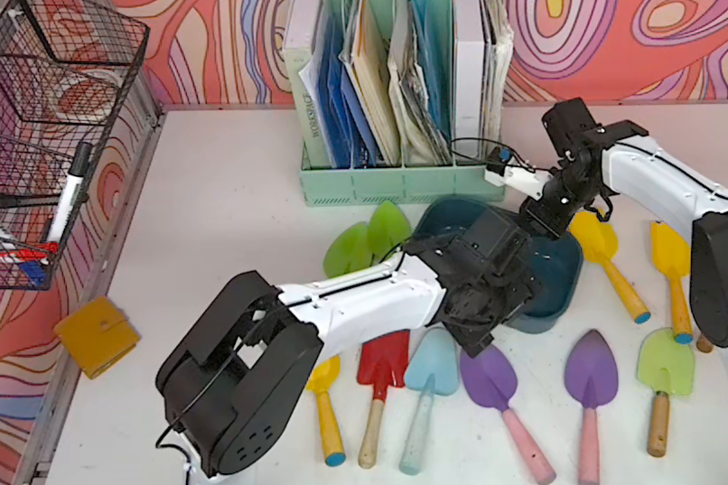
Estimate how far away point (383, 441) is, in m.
0.85
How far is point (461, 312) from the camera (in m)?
0.68
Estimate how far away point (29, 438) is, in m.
0.90
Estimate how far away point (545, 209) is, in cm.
92.5
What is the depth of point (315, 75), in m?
0.94
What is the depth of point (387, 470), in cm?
82.9
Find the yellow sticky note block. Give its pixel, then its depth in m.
(99, 334), 0.940 m
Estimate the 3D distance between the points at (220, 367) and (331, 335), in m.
0.09
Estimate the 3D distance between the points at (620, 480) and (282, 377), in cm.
53.7
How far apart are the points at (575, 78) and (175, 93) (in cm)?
74.8
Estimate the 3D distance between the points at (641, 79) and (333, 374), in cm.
76.3
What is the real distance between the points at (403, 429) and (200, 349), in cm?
42.7
